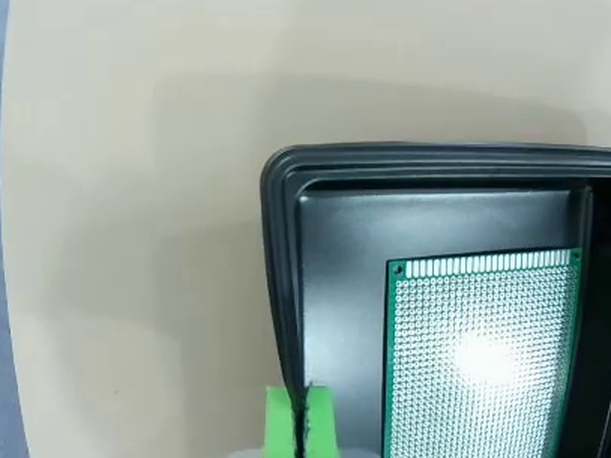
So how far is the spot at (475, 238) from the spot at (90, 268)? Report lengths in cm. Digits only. 13.2
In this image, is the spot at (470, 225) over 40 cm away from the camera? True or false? False.
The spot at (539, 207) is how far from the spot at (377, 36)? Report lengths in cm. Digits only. 7.8
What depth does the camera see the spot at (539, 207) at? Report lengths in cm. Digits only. 16.7
